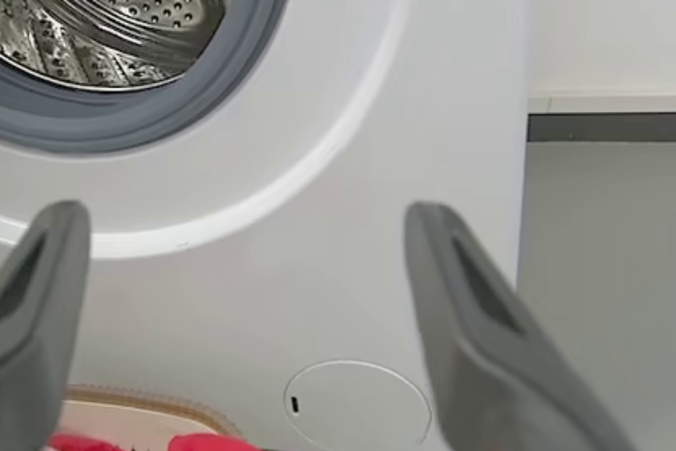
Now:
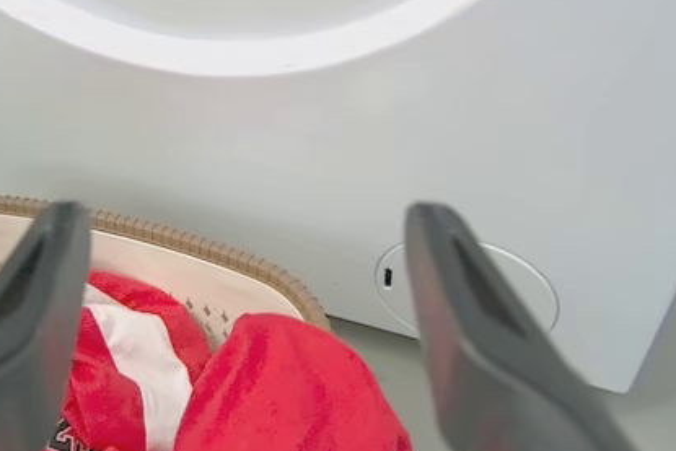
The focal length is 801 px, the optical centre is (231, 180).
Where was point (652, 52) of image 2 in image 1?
[439, 200]
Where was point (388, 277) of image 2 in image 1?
[295, 403]
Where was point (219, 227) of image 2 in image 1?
[151, 382]
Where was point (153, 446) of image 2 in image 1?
out of view
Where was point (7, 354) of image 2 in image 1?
on the gripper
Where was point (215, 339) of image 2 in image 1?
out of view
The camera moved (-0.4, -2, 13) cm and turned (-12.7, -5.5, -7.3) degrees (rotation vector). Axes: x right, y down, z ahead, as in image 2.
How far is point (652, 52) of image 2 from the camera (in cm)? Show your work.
Match in image 1: (439, 200)
Lens distortion: small
Without the rotation = (439, 200) rotated by (12.7, 5.5, 7.3) degrees = (535, 52)
Shift in x = 535 - 652 = -117 px
Pixels from centre = 535 - 231 = 304 px
Depth = (focal length * move right - pixels from centre * move ahead) / shift = (801 * (-0.4) - 304 * 13) / (-117) = (-320.4 - 3952) / (-117) = -4272.4 / (-117) = 36.5 cm
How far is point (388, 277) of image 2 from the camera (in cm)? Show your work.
Match in image 1: (295, 403)
Lens distortion: small
Without the rotation = (295, 403) rotated by (12.7, 5.5, 7.3) degrees = (352, 233)
Shift in y = 233 - 277 = -44 px
Pixels from centre = 233 - 180 = 53 px
Depth = (focal length * move down - pixels from centre * move ahead) / shift = (801 * (-2) - 53 * 13) / (-44) = (-1602 - 689) / (-44) = -2291 / (-44) = 52.1 cm
